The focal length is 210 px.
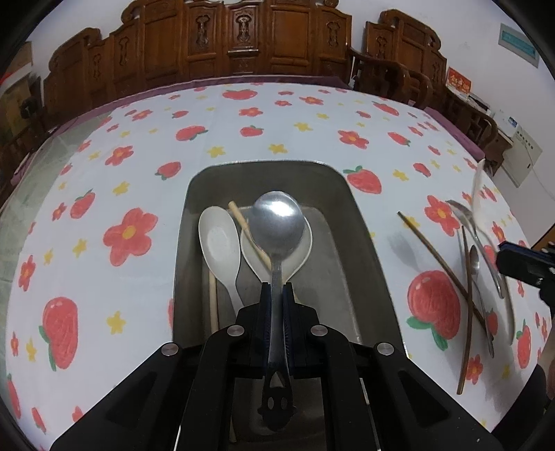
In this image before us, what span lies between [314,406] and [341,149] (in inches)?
12.27

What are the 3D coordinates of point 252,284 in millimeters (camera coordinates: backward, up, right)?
(-163, -38, -19)

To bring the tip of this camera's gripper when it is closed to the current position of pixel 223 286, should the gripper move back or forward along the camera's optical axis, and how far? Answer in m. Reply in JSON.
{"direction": "forward", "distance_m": 0.030}

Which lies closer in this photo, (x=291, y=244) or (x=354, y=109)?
(x=291, y=244)

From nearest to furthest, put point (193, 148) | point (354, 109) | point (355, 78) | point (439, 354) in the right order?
1. point (439, 354)
2. point (193, 148)
3. point (354, 109)
4. point (355, 78)

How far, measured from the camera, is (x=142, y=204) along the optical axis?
0.205m

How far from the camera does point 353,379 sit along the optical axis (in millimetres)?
53

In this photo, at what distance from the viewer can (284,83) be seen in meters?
0.469

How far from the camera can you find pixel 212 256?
159mm

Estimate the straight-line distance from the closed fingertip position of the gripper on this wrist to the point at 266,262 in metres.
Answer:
0.032

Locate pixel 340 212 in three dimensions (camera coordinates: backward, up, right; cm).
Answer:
(-17.5, 2.0, 5.4)

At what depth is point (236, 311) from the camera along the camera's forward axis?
14.9 cm

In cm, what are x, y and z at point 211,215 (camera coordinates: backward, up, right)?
(-16.8, 1.6, -5.4)

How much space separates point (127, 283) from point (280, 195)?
0.513 ft

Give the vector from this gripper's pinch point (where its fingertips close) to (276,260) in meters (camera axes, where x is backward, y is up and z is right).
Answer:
(-0.017, 0.018, 0.000)

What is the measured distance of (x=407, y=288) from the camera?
0.170 metres

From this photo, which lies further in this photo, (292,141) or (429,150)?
(429,150)

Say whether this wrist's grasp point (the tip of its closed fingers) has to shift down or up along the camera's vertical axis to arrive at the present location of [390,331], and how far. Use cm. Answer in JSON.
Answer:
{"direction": "down", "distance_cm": 2.3}

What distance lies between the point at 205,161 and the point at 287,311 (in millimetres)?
224

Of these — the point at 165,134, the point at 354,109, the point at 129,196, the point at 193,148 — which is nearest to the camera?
the point at 129,196

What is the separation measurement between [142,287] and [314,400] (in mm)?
165

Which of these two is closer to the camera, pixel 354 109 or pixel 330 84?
pixel 354 109

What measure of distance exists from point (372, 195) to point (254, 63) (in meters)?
1.089

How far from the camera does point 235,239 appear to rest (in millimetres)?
166

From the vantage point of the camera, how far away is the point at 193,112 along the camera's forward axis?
13.40 inches

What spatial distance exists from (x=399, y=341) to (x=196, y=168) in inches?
10.50

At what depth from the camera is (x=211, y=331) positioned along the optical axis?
5.46 inches
